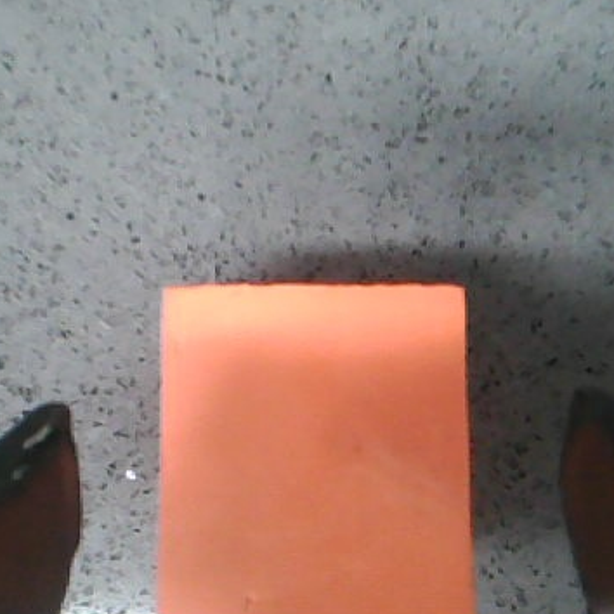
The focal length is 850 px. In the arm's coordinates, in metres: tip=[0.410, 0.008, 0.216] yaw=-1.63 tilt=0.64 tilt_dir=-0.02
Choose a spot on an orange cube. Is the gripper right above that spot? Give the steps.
Orange cube: at (318, 455)
Where the gripper would land: (342, 464)
Gap right in the image ≈ -0.004 m
Gap up in the image ≈ 0.002 m
Image right, in the arm's axes = (cos(yaw), sin(yaw)) = (cos(-1.63), sin(-1.63)) = (-0.059, -0.998)
Image up, in the arm's axes = (-sin(yaw), cos(yaw)) = (0.998, -0.059)
Move = gap right × image right + gap up × image up = -0.004 × (-0.059, -0.998) + 0.002 × (0.998, -0.059) = (0.002, 0.004) m
Target = tip + move = (0.410, 0.008) + (0.002, 0.004) = (0.412, 0.012) m
Distance to move = √(0.002² + 0.004²) = 0.004 m
Lined up (within 0.02 m)? 0.004 < 0.02, so yes
